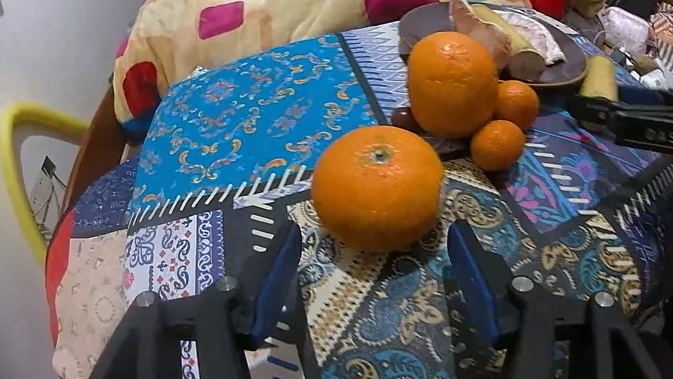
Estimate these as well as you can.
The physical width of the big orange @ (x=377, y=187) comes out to 56 mm.
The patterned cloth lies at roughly 226 mm from the camera.
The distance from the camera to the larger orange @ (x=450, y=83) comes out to 151 mm.
